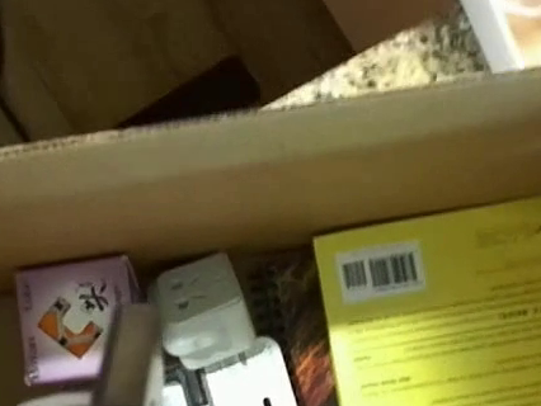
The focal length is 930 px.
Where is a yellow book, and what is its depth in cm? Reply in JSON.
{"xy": [467, 368], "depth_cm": 50.4}
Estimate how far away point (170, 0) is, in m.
1.499
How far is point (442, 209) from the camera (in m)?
0.519
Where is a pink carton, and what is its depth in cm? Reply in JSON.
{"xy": [75, 311], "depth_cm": 49.6}
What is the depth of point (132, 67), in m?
1.489
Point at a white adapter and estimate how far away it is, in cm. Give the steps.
Pixel: (203, 305)
Edge pixels: (183, 265), (217, 360)
Size in pixels = sqrt((217 - 183)^2 + (360 - 265)^2) = 101 px
Physical size: about 5.8 cm
Depth = focal length * physical size / size in pixels = 930 * 5.8 / 101 = 53.4 cm
